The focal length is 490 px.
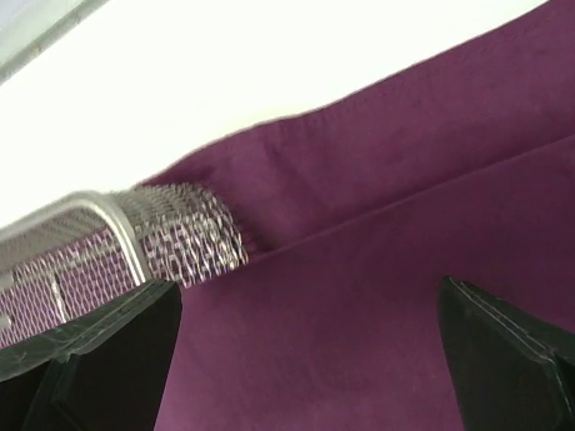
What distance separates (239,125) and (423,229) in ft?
0.336

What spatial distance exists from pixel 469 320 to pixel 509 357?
0.025m

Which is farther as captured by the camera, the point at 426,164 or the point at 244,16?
the point at 244,16

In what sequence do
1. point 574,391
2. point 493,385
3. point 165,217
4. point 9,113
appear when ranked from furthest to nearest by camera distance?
1. point 9,113
2. point 165,217
3. point 493,385
4. point 574,391

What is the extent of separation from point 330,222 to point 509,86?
86 millimetres

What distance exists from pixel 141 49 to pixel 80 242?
0.392 feet

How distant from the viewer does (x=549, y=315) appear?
0.158 metres

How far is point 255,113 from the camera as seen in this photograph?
0.737 feet

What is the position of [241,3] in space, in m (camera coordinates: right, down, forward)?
(-0.020, -0.096, 0.223)

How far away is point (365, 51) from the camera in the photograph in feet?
0.636

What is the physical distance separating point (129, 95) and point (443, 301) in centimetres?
20.2

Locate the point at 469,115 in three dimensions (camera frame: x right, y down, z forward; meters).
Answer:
(0.064, -0.035, 0.171)

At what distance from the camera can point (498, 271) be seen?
0.163 metres

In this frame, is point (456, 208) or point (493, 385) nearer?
point (493, 385)

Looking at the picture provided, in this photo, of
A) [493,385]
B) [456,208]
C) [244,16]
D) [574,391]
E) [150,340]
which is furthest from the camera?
[244,16]

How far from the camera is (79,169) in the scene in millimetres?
300

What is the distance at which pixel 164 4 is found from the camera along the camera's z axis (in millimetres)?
250

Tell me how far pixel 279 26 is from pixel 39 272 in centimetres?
22.9

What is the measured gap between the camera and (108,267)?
0.950 feet

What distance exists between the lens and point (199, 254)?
0.206m

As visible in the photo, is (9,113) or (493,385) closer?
(493,385)

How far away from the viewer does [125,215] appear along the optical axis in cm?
18.4

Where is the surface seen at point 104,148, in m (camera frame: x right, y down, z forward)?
(-0.104, -0.038, 0.285)
